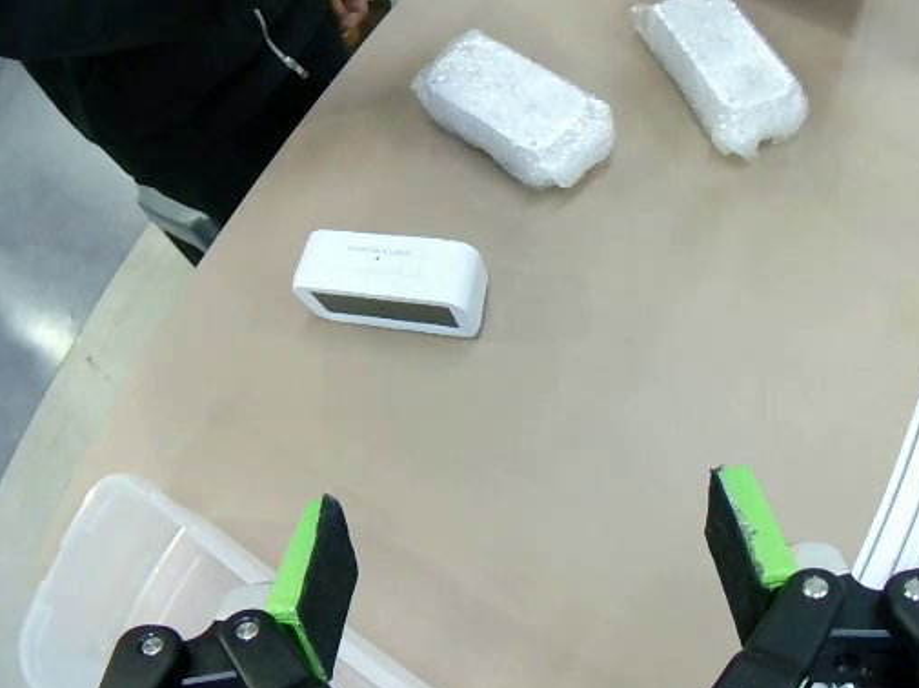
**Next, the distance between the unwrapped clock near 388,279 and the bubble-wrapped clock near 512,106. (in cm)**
18 centimetres

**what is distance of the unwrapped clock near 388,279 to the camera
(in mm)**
450 millimetres

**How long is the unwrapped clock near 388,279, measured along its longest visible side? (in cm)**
14 centimetres

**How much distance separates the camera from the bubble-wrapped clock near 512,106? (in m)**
0.51 metres

